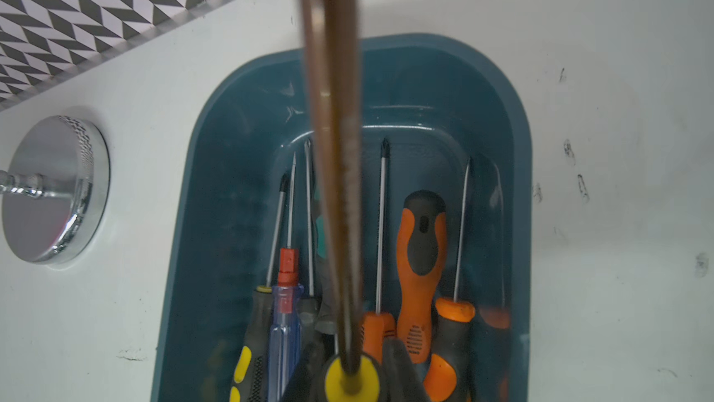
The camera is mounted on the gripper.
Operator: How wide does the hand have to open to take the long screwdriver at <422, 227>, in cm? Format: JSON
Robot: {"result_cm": 2}
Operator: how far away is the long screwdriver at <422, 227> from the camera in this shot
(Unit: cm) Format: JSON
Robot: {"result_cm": 14}
